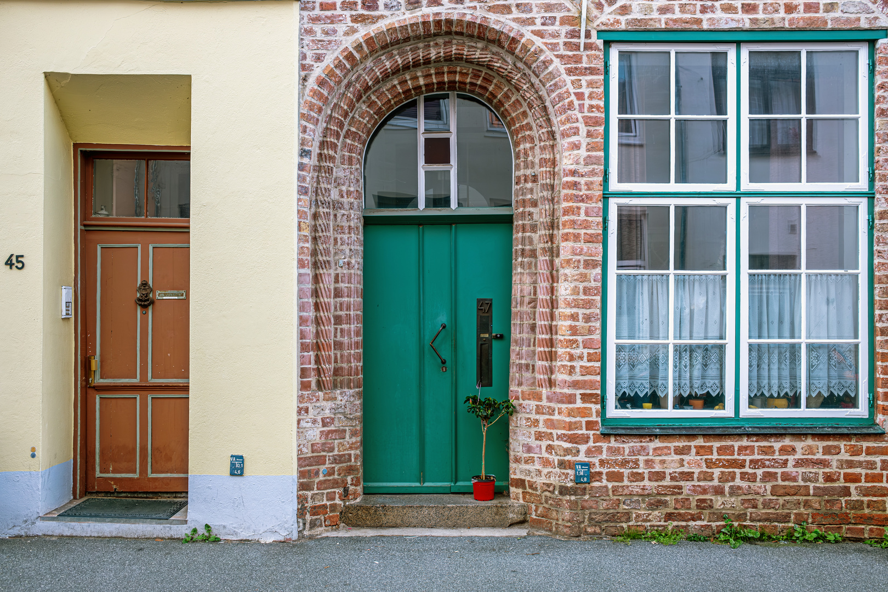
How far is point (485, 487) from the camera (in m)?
4.520
